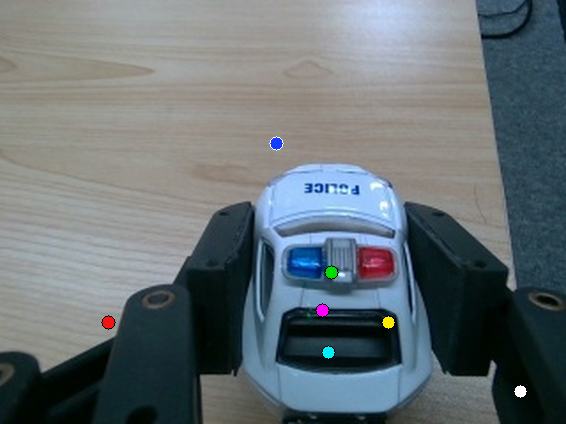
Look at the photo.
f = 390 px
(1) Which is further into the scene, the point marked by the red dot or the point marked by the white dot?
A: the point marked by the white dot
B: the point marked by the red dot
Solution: B
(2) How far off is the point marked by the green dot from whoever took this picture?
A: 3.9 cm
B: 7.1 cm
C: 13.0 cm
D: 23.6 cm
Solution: B
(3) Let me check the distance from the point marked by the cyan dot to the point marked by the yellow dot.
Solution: 1.3 cm.
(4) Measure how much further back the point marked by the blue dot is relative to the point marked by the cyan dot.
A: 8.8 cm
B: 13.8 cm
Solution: A
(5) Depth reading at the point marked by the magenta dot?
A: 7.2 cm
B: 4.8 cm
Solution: A
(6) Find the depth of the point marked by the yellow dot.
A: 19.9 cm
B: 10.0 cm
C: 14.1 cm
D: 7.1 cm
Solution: D
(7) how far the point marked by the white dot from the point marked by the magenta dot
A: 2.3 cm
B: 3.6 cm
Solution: B
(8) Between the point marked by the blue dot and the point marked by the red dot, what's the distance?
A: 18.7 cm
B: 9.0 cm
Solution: B
